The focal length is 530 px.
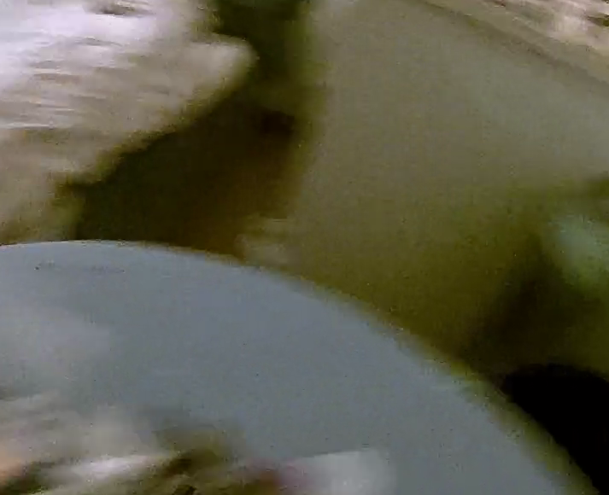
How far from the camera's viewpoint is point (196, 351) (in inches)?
11.43

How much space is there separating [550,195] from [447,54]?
0.835 feet

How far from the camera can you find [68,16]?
3.919ft

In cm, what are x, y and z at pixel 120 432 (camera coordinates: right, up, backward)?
(-9.3, -8.5, -23.6)

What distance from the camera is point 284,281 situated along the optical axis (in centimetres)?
36.0

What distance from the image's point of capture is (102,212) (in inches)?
28.74

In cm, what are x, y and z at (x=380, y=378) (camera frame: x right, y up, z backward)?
(4.5, -7.9, -30.9)

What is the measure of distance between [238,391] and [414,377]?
0.370 ft

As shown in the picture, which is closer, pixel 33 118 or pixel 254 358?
pixel 254 358

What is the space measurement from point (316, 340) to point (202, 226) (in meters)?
1.037

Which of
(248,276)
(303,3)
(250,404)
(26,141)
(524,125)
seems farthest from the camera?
(303,3)

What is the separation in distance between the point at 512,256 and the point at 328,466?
598 millimetres

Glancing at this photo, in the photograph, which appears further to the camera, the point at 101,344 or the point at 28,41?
the point at 28,41

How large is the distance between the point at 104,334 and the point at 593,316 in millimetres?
527

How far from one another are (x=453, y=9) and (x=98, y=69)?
543mm

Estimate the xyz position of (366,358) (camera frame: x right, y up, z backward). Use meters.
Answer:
(0.038, -0.069, -0.320)

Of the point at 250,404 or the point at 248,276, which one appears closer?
the point at 250,404

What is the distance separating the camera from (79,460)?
0.710 feet

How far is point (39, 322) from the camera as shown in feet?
0.895

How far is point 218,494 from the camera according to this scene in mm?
222

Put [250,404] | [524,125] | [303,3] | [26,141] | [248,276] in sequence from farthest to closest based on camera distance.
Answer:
1. [303,3]
2. [524,125]
3. [26,141]
4. [248,276]
5. [250,404]

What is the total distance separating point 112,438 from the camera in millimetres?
232

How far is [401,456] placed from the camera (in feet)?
0.871
